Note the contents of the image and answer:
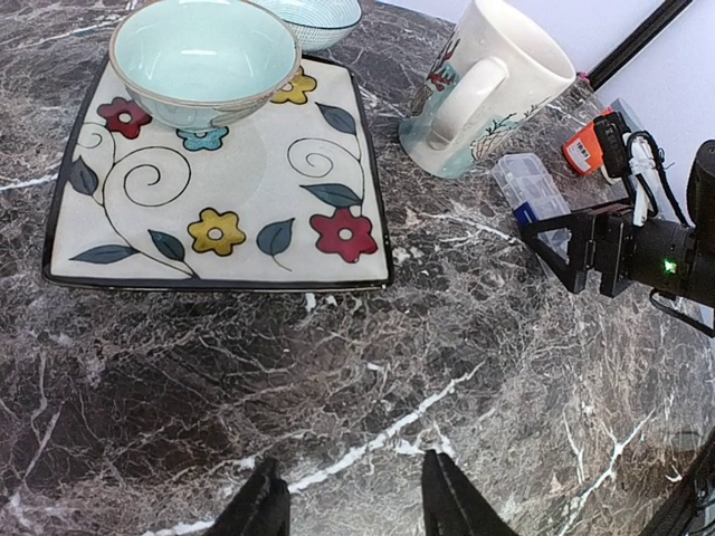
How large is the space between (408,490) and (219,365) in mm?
134

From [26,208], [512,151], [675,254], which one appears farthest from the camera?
[512,151]

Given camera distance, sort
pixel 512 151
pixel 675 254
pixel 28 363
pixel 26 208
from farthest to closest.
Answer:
pixel 512 151 > pixel 675 254 > pixel 26 208 > pixel 28 363

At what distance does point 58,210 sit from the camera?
0.573ft

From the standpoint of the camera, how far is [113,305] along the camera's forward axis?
0.186 m

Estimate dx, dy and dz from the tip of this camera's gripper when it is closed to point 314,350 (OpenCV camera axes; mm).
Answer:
(-22, -7, 128)

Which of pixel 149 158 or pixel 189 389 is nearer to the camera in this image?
pixel 189 389

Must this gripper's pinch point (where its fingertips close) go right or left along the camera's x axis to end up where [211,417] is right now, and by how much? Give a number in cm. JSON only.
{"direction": "left", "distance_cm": 7.5}

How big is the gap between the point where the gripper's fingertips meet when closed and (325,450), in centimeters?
11.7

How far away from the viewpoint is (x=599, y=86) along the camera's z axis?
668 mm

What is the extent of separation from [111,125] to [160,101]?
7.7cm

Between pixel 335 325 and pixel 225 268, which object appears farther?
pixel 335 325

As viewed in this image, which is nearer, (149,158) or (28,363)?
(28,363)

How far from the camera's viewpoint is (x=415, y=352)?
9.57 inches

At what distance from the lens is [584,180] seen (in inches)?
16.96

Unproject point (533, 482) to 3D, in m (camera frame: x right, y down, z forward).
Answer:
(0.140, 0.161, 0.234)

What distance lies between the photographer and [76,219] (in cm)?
18.0

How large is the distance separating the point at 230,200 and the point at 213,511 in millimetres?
181

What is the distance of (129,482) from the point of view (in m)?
0.154

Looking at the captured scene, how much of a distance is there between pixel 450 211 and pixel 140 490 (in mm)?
292

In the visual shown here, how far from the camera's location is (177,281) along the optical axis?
18.8 centimetres

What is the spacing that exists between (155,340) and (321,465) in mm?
114

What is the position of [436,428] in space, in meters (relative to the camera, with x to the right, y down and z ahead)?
(0.057, 0.101, 0.227)

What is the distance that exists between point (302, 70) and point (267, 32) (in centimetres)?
6.9

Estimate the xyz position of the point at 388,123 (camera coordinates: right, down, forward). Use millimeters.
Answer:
(36, -129, 322)

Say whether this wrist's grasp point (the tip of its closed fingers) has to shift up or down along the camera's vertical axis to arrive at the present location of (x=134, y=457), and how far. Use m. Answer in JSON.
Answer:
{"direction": "down", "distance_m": 0.043}

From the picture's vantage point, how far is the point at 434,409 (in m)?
0.232
